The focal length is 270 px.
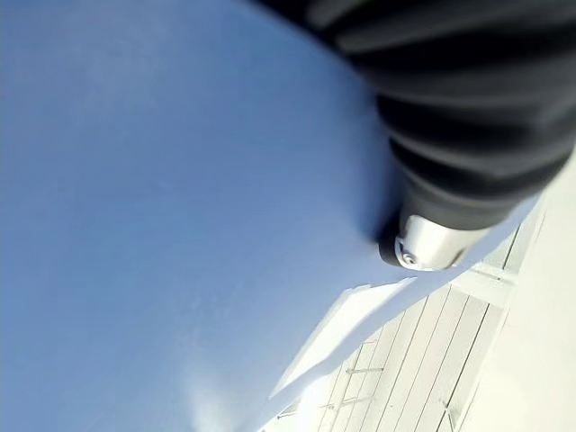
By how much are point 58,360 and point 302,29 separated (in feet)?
0.32

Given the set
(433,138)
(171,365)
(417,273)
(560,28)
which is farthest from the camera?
(417,273)

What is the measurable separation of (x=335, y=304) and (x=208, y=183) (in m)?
0.08

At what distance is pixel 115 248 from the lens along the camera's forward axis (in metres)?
0.06

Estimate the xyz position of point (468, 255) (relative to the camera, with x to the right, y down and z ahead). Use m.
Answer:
(0.085, 0.015, 0.133)

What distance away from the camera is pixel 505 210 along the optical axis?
7.2cm

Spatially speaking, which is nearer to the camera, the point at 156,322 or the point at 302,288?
the point at 156,322

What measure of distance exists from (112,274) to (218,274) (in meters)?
0.03

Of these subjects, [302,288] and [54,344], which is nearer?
[54,344]

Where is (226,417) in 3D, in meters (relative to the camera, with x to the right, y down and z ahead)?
(-0.031, 0.088, 0.124)

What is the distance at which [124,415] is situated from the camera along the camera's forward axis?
0.302 feet

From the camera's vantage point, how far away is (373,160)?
0.08 m

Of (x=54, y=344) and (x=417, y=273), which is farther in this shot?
(x=417, y=273)

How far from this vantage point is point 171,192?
0.06m

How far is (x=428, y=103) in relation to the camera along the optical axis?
0.06 metres

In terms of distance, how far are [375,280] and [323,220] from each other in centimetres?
5.3

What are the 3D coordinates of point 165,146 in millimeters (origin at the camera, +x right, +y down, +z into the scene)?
(-27, -16, 56)

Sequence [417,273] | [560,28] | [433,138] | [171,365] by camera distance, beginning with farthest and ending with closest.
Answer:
1. [417,273]
2. [171,365]
3. [433,138]
4. [560,28]

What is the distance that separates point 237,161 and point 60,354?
6.5cm

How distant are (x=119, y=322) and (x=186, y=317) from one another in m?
0.02

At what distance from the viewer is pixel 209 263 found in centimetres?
7.4

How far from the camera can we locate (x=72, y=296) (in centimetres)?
6.2

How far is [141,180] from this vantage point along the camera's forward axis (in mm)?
58
